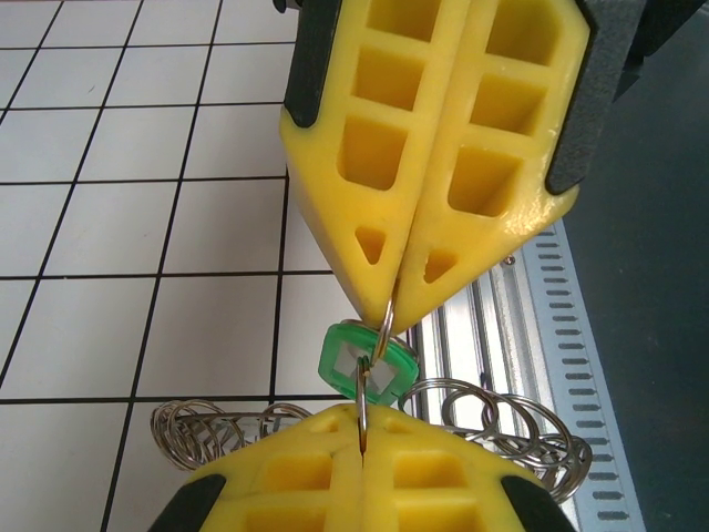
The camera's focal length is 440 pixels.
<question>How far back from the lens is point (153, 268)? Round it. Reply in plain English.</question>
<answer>It's 0.36 m away.</answer>
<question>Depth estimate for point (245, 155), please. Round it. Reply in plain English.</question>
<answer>0.42 m or so.</answer>
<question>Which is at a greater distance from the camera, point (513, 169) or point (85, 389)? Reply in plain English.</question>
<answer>Point (85, 389) is deeper.</answer>
